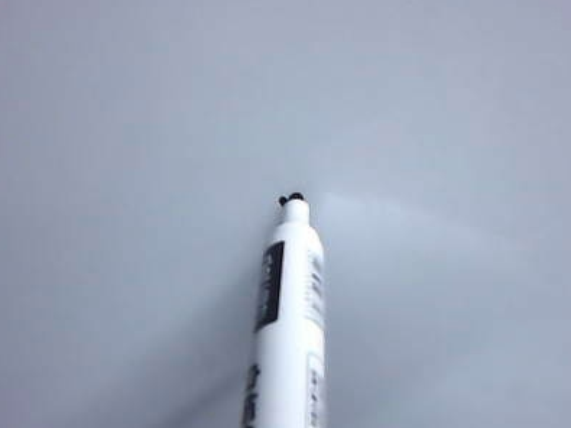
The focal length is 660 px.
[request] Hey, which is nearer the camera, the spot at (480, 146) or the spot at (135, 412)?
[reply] the spot at (480, 146)
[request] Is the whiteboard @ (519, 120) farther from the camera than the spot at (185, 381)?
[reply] nope
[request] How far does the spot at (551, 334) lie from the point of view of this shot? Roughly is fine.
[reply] 15cm
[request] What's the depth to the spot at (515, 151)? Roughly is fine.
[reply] 15cm
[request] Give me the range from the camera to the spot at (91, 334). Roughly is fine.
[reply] 21cm
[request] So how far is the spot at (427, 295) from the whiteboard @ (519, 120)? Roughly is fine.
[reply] 5cm
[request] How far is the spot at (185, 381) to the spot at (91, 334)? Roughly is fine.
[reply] 3cm
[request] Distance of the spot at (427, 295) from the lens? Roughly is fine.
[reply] 16cm
